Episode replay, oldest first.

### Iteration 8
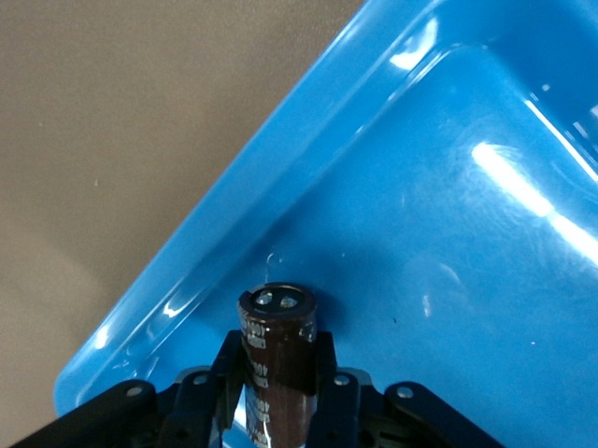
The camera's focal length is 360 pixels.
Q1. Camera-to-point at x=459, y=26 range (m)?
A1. 0.100 m

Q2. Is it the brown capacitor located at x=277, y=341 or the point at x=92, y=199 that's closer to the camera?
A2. the brown capacitor located at x=277, y=341

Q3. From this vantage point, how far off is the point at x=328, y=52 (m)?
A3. 0.092 m

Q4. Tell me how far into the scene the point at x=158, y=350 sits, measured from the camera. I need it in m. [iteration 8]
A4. 0.174 m

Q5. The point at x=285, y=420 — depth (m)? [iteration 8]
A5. 0.137 m


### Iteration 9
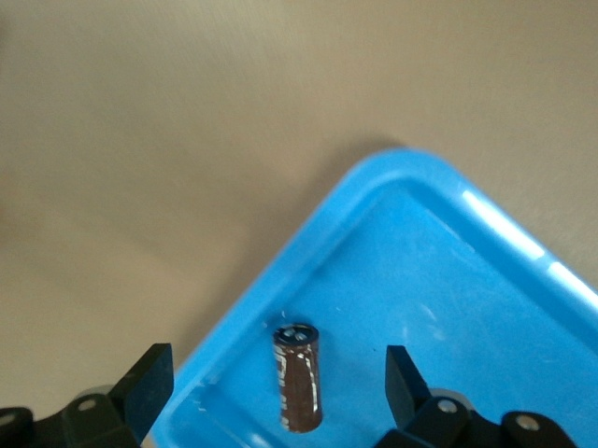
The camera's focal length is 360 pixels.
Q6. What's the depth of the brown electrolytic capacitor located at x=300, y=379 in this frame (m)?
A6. 0.216 m

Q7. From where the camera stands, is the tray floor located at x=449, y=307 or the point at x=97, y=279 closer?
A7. the tray floor located at x=449, y=307

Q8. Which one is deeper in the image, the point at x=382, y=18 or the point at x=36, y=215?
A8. the point at x=36, y=215

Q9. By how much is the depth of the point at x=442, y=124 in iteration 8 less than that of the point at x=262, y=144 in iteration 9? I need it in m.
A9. 0.099 m

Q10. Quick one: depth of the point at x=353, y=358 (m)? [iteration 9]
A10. 0.238 m

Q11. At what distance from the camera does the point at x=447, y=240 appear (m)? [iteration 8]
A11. 0.133 m

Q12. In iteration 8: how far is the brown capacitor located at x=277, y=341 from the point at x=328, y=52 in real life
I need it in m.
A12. 0.093 m

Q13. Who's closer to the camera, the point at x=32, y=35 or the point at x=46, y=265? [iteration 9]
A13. the point at x=32, y=35

